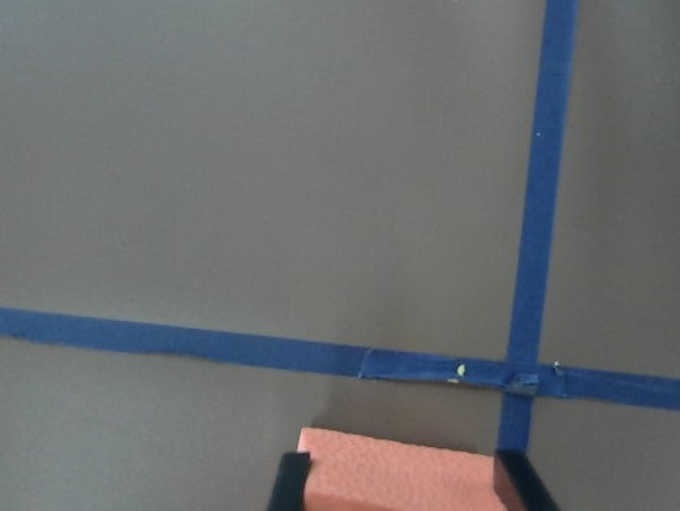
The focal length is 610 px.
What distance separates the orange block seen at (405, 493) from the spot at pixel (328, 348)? 5.3 centimetres
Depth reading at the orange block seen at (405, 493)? 14.8 centimetres
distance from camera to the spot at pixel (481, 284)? 18.8 centimetres
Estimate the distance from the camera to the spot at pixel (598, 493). 18.1 centimetres
